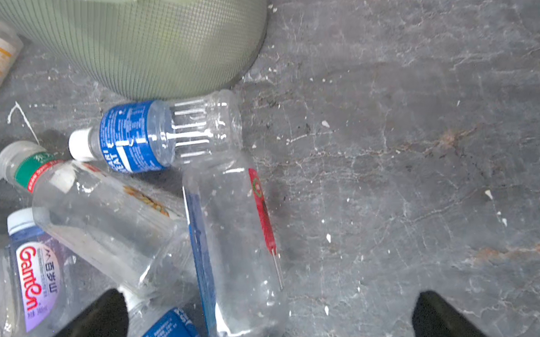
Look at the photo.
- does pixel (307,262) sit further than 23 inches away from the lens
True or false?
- False.
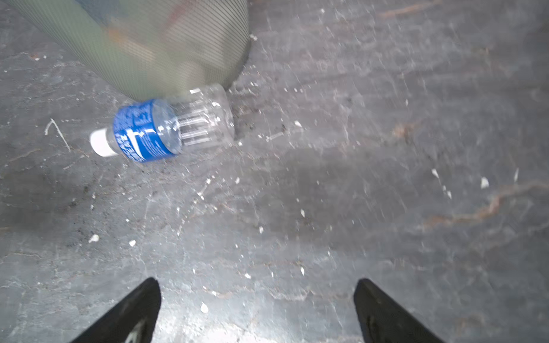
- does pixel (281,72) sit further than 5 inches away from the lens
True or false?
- True.
